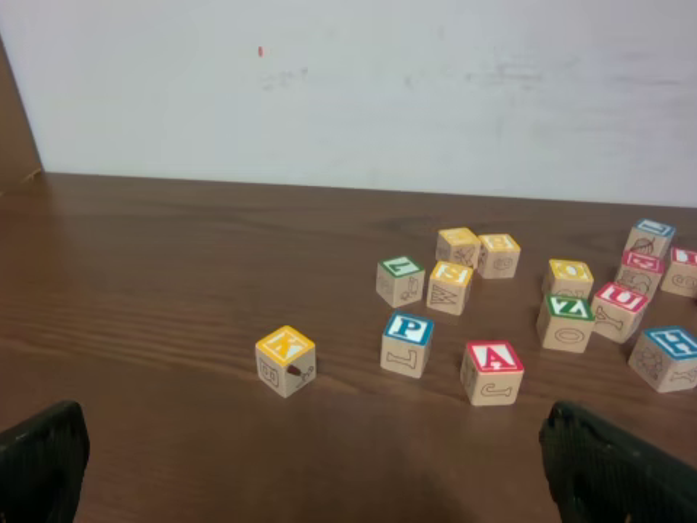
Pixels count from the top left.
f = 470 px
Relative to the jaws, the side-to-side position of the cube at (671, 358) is twenty-three centimetres right.
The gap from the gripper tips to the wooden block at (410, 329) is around twenty-five centimetres.
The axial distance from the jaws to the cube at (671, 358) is seventeen centimetres.
